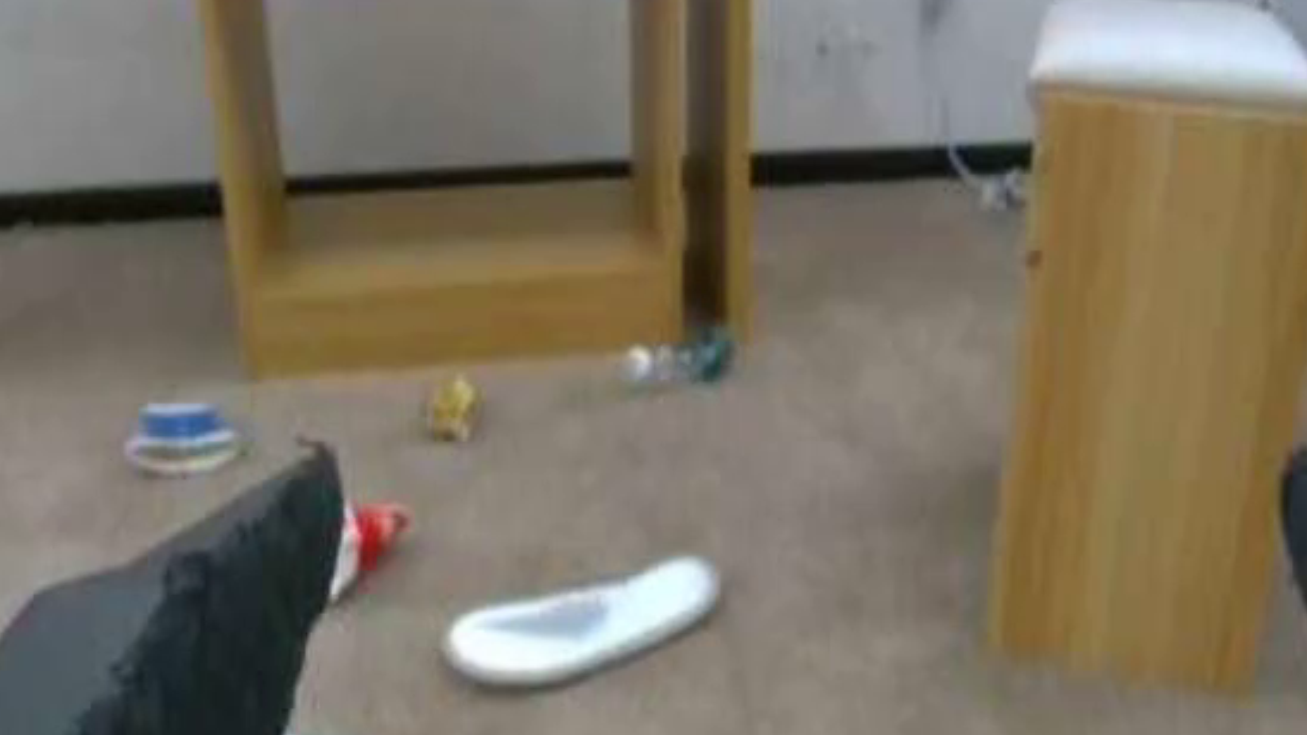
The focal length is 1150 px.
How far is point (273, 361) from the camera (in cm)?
149.0
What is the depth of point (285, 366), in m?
1.495
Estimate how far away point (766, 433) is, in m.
1.401
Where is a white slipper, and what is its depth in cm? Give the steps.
Location: (525, 645)
Edges: (451, 665), (716, 595)
Apparent size = √((716 − 451)² + (665 − 595)²) = 274 px
True size ≈ 25.0 cm
Depth = focal length × true size / apparent size = 1150 × 25.0 / 274 = 104.9 cm
